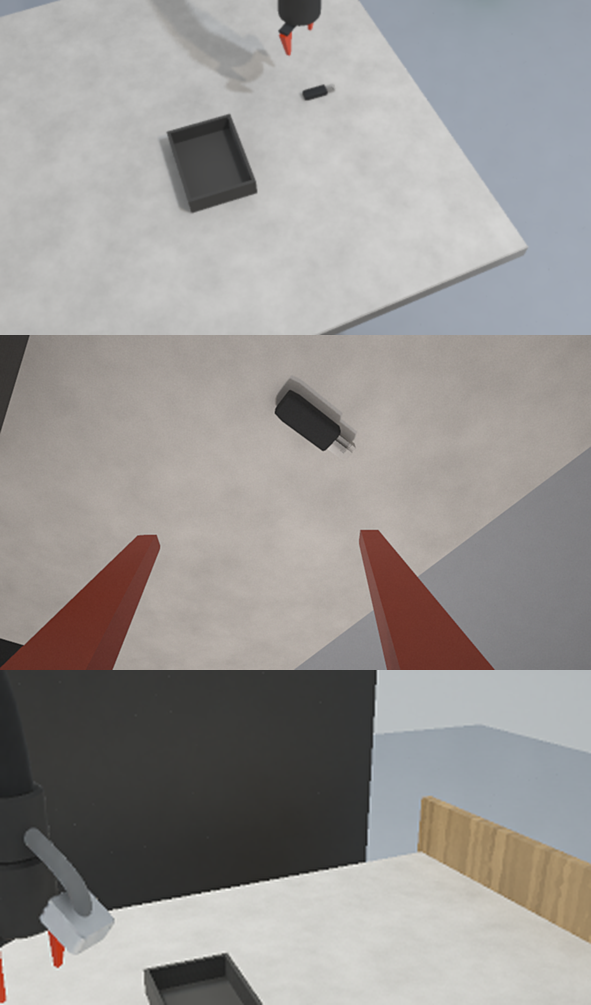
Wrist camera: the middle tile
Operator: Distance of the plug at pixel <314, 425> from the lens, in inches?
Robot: About 7.9 in.
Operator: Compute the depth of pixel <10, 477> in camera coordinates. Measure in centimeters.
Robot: About 23.8 cm.
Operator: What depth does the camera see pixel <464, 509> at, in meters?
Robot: About 0.254 m.
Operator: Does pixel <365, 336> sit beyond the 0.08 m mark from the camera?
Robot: Yes.
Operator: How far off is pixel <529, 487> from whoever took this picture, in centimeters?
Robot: About 24.2 cm.
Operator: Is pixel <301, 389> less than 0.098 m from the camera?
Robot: No.
